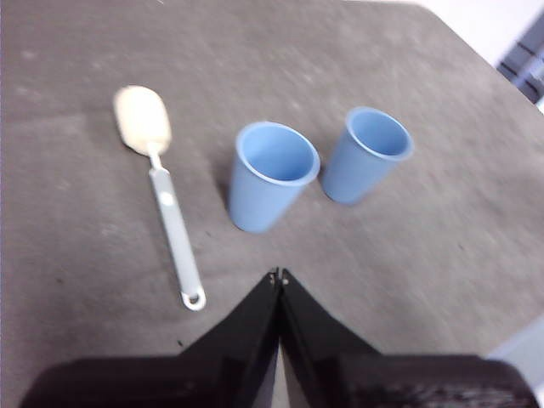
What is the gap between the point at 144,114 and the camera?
0.44 m

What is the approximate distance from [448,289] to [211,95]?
41.6 cm

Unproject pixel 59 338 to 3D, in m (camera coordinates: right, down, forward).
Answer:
(-0.181, 0.111, 0.321)

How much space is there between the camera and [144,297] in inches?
14.26

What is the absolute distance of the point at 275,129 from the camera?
1.333 feet

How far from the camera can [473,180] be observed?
0.64m

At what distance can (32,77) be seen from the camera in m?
0.48

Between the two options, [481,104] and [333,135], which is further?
[481,104]

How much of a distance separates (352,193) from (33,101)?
399mm

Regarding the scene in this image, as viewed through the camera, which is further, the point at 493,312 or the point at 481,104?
the point at 481,104

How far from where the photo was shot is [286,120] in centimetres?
58.4

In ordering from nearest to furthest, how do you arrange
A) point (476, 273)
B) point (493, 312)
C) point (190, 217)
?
point (190, 217) < point (493, 312) < point (476, 273)

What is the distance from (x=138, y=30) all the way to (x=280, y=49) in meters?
0.24

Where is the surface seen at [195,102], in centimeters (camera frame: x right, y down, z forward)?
(-11.7, -14.5, 54.8)

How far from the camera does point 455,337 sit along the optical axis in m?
0.44

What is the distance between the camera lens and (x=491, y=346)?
0.45m

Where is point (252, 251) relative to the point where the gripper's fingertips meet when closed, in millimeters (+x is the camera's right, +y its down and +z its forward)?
(-29, 25, 295)

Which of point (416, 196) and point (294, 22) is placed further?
point (294, 22)

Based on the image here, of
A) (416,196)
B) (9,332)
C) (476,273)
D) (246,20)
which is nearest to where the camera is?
(9,332)

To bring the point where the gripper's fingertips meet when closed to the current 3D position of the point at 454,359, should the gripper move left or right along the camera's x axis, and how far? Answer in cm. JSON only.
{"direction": "right", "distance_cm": 2.6}

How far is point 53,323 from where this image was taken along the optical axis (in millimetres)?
327

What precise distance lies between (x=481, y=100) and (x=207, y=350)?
892mm

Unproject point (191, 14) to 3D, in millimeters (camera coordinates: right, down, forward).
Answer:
(-151, -332, 675)

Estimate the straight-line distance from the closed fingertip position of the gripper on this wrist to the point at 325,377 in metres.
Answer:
0.07

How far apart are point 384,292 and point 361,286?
0.03 m

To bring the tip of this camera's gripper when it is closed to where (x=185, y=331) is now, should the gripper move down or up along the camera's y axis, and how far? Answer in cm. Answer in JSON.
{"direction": "down", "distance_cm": 8.9}

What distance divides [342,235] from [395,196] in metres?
0.12
